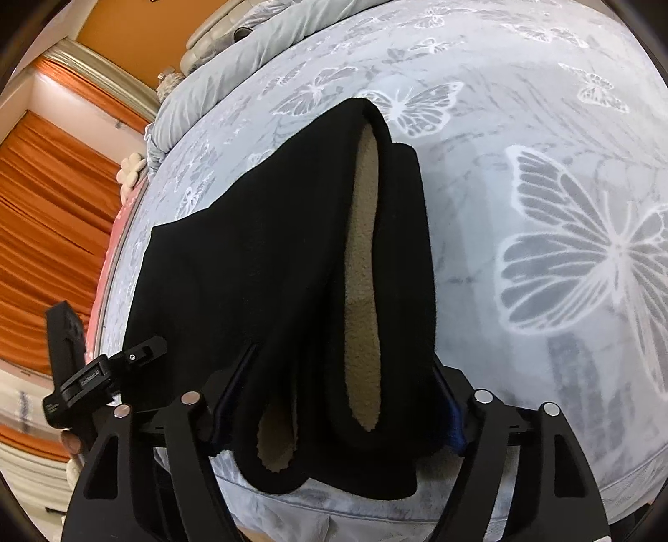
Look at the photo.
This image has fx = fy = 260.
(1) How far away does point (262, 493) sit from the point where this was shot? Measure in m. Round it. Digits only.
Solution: 0.12
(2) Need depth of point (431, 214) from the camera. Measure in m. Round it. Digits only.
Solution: 0.14
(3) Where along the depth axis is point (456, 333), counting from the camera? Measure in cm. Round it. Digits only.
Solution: 11
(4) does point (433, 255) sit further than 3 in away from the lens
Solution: Yes.
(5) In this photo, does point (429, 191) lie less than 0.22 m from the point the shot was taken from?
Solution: Yes.
